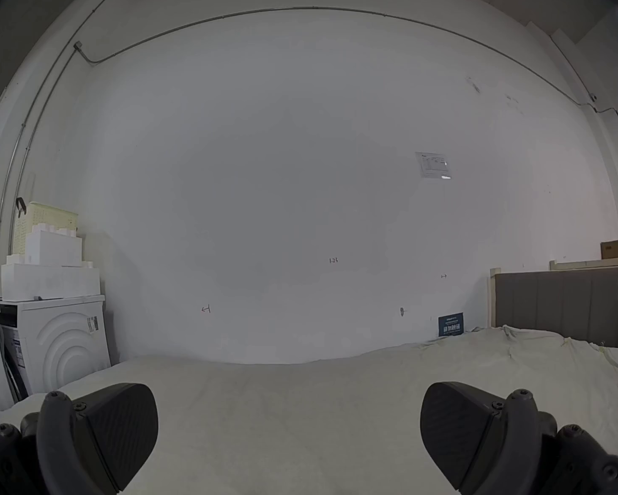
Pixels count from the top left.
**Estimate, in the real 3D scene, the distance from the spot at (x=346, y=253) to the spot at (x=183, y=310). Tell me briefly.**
roughly 876 millimeters

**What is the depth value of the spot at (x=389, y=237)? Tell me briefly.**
1189 millimeters from the camera.

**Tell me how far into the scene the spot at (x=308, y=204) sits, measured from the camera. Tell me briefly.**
That's 1188 millimeters.

